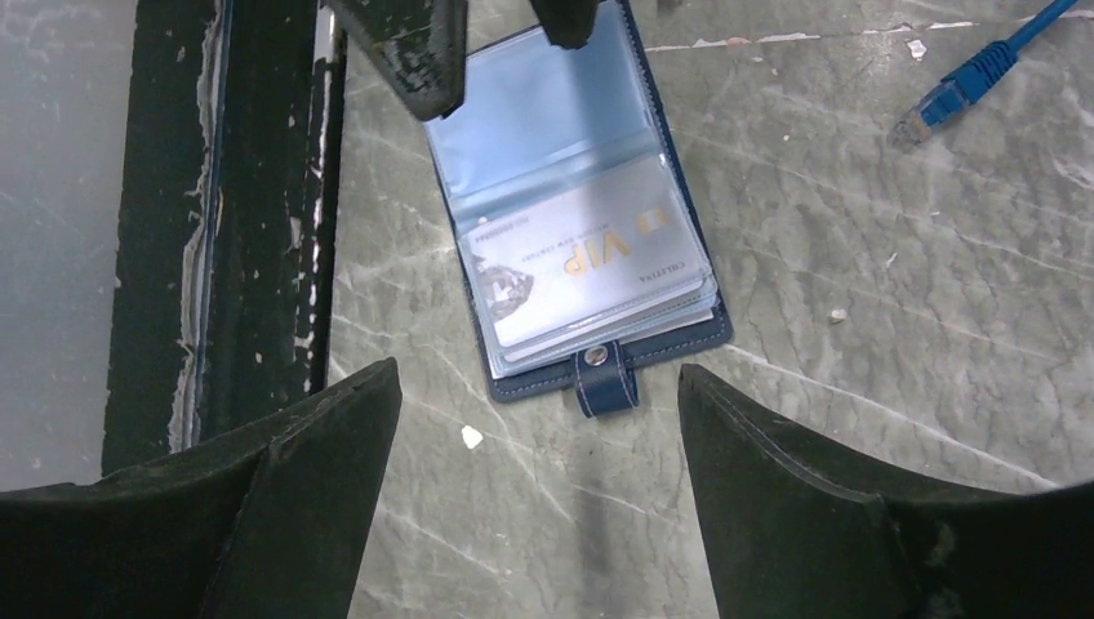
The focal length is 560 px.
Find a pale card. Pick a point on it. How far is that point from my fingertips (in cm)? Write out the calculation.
Where the fingertips would meet: at (535, 377), depth ~ 14.9 cm
Pale card: at (587, 277), depth ~ 22.6 cm
Forward = object depth - fingertip depth = 22.6 - 14.9 = 7.7 cm
Right of the fingertips ~ 1.8 cm
Down from the fingertips ~ -3.0 cm
Straight-line distance = sqrt(forward**2 + right**2 + down**2) = sqrt(7.7**2 + 1.8**2 + (-3.0)**2) = 8.5 cm
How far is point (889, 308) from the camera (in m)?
0.217
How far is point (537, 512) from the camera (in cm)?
23.8
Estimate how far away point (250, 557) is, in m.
0.078
